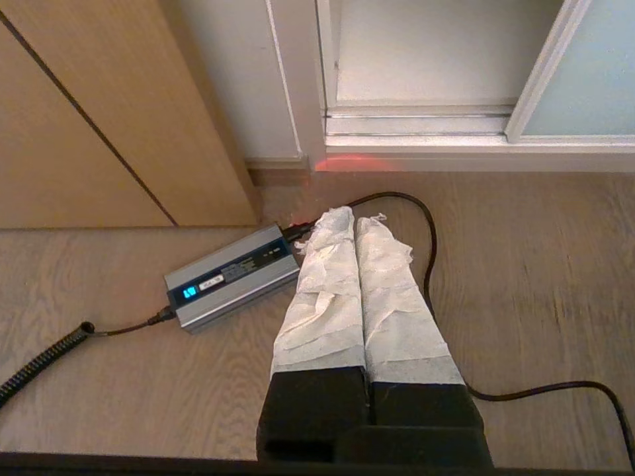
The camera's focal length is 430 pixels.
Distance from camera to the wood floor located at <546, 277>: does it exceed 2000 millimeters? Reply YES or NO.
NO
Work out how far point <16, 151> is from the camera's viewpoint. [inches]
24.2 inches
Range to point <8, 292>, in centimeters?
83.5 centimeters
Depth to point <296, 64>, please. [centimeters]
63.2 centimeters
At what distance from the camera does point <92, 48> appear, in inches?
17.7 inches
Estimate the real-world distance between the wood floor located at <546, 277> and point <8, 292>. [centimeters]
101.8 centimeters
